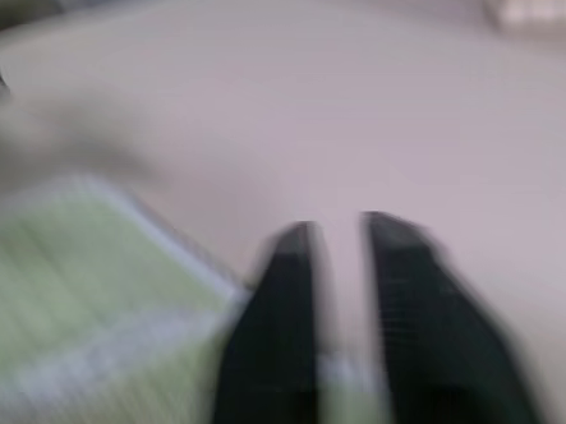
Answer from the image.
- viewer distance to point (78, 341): 207 mm
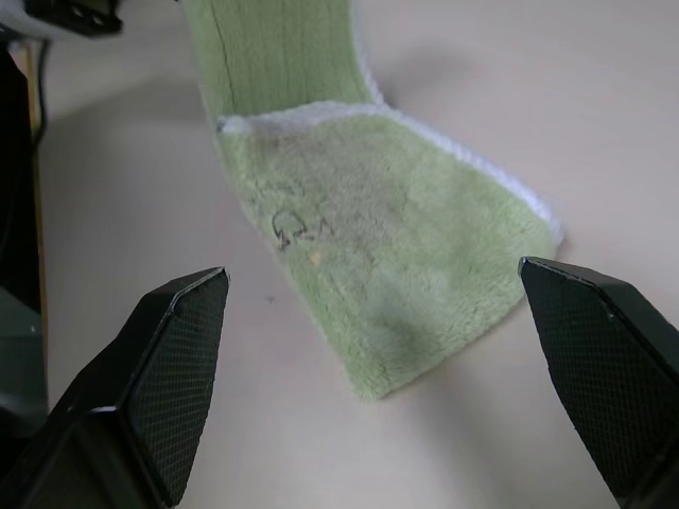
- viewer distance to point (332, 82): 250 mm
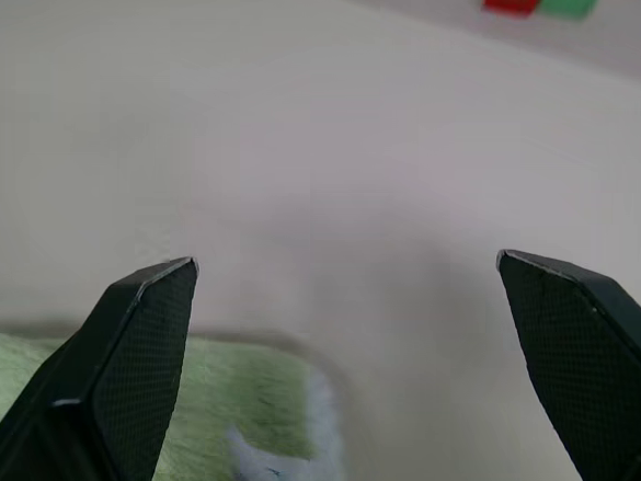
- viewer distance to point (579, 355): 73 mm
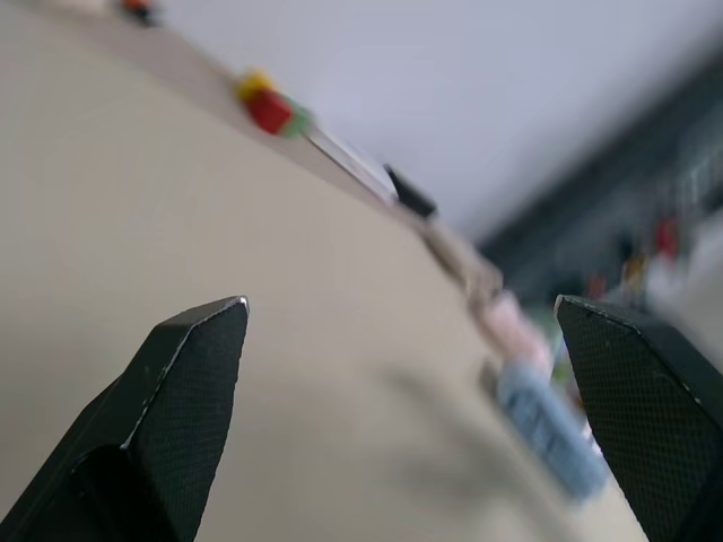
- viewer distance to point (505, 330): 679 mm
